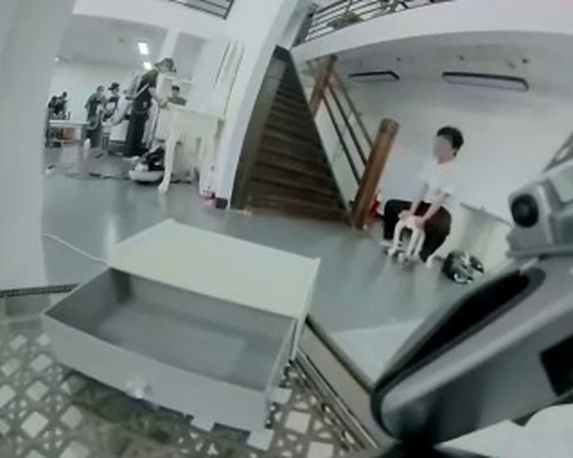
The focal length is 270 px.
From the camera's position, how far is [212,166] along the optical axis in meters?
2.764

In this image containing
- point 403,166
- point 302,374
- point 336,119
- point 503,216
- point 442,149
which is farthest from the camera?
point 336,119

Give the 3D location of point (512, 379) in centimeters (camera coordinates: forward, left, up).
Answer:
(5.3, -6.7, -4.4)

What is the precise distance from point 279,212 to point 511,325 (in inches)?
113.28

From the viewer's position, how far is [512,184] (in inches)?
96.45

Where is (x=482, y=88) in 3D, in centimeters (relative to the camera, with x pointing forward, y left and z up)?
(296.0, -231.8, 206.3)

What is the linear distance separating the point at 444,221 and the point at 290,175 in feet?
6.087

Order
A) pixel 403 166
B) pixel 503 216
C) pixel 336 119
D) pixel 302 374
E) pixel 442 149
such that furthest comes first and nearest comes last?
pixel 336 119 > pixel 403 166 > pixel 503 216 > pixel 442 149 > pixel 302 374

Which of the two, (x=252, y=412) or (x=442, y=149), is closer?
(x=252, y=412)

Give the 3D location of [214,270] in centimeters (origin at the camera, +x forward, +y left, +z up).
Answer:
(36.1, 9.2, -4.9)

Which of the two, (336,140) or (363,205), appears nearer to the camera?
(363,205)

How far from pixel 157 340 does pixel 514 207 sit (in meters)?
0.370

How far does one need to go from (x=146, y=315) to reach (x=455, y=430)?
37.9 cm

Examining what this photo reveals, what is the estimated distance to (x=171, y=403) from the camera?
0.749 feet

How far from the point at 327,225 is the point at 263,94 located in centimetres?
141.6

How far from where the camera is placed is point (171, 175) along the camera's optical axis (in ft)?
11.332

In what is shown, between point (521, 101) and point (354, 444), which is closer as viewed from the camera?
point (354, 444)

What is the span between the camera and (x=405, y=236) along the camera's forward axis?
2.473 meters

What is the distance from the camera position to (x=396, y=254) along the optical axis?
249.5 centimetres

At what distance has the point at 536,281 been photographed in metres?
0.076

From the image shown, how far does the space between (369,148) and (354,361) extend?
3669mm

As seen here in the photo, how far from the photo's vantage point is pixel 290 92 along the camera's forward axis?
4.506 metres

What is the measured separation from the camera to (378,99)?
439.3 centimetres
